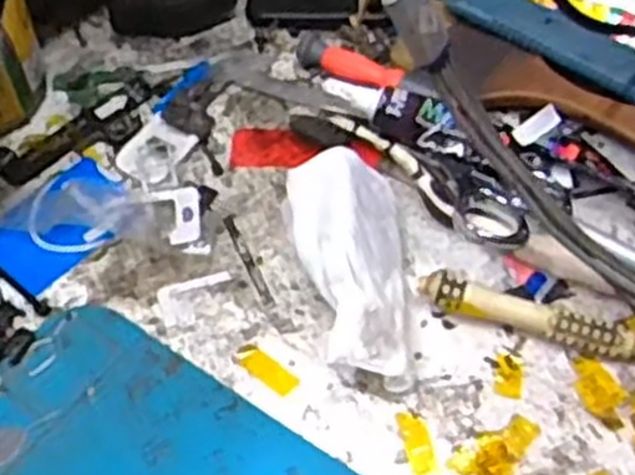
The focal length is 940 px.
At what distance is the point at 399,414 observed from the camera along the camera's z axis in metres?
0.335

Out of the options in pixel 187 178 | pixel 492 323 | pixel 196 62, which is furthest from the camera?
pixel 196 62

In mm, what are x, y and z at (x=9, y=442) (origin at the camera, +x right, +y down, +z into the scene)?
(-108, 72, 329)

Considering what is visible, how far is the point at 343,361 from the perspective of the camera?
324 mm

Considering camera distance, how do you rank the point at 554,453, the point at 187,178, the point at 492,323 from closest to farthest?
the point at 554,453, the point at 492,323, the point at 187,178

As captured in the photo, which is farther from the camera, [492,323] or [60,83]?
[60,83]

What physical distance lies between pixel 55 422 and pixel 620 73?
277mm

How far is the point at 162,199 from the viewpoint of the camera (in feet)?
1.277

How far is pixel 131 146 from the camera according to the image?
0.410 metres

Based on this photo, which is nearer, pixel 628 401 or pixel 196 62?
pixel 628 401

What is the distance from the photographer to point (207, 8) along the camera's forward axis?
45.4 cm

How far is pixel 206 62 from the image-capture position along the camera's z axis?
0.445 meters

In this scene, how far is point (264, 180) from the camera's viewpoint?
15.93 inches

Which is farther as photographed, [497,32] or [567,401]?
[497,32]

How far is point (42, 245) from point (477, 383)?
18.1 centimetres

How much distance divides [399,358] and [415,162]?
9.9 centimetres

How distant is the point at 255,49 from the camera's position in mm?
457

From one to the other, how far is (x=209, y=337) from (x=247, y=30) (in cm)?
17.6

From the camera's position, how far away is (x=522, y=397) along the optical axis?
13.30 inches

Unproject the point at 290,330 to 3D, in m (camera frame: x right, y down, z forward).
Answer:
(-0.010, 0.036, 0.358)

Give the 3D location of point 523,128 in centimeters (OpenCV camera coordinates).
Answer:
(9.3, -4.9, 42.0)

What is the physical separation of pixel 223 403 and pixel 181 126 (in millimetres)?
137

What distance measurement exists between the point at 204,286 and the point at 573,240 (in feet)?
0.468
